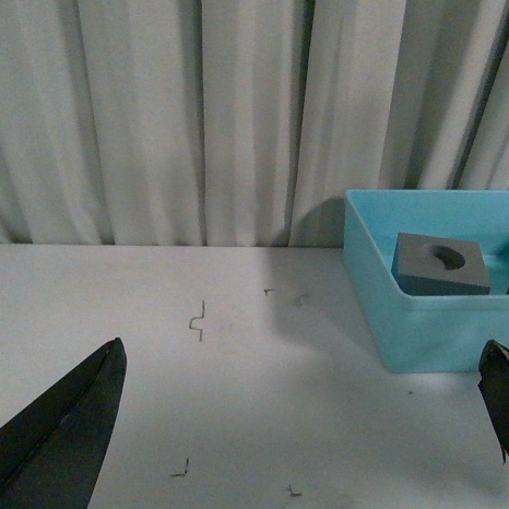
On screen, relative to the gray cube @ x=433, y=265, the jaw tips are lower.
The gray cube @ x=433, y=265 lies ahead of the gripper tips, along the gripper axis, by 31.0 centimetres.
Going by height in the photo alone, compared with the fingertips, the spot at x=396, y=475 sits lower.
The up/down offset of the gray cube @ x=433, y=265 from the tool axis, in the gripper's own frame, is 17.0 centimetres down.
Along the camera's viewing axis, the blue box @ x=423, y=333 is 39.8 centimetres out.
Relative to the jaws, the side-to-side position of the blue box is 14.6 centimetres to the right.
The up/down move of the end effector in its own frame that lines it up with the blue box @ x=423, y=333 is 19.3 centimetres down.
